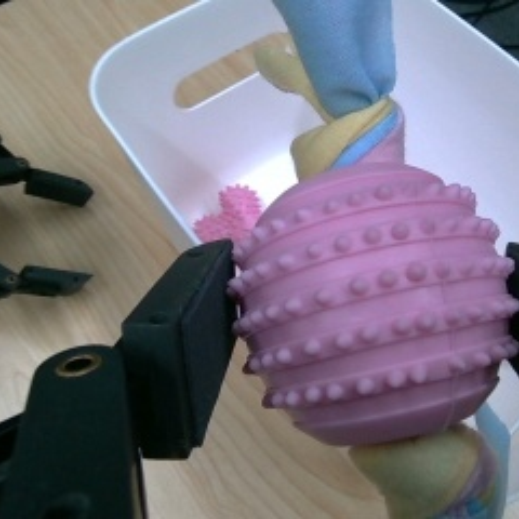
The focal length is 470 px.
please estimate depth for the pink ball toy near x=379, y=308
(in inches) 3.0
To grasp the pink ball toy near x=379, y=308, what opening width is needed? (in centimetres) 5.2
